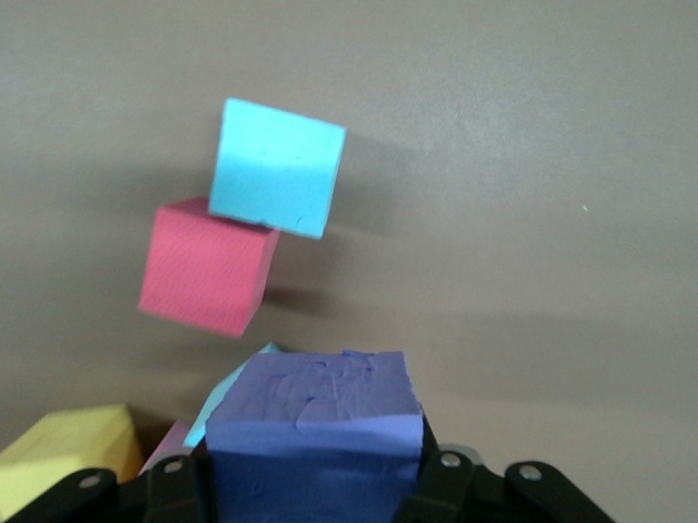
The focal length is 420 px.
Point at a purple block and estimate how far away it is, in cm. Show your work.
Pixel: (316, 435)
Edge pixels: (206, 437), (422, 437)
Span in pixels = 422 - 206 = 216 px
Physical span: about 6.1 cm
Distance from the camera = focal length * physical span / span in pixels = 420 * 6.1 / 216 = 11.9 cm
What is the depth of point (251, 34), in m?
0.25
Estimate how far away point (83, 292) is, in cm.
29.2
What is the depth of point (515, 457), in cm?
31.8
